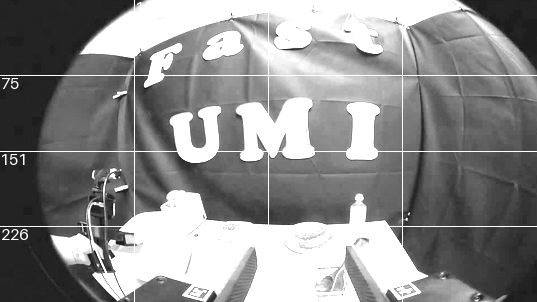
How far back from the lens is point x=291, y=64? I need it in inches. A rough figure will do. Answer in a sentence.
The camera is separated from point x=291, y=64 by 31in.
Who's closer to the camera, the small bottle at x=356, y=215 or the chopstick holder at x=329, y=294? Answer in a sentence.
Between the small bottle at x=356, y=215 and the chopstick holder at x=329, y=294, the one that comes first in depth is the chopstick holder.
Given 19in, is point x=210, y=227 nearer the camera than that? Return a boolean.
False
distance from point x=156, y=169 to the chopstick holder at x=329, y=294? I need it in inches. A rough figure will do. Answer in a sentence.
From point x=156, y=169 to the chopstick holder at x=329, y=294 it is 42in.
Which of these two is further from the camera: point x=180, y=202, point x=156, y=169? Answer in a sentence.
Out of point x=180, y=202 and point x=156, y=169, the one further from the camera is point x=156, y=169.
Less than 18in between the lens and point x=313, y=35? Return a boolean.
False
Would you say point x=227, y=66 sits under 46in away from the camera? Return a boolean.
True
